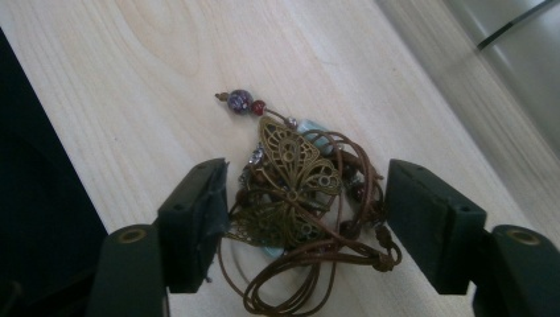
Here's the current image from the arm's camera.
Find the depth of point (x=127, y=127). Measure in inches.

4.7

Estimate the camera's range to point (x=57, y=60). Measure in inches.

4.8

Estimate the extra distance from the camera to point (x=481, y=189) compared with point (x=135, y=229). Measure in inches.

1.8

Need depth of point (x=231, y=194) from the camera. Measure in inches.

4.5

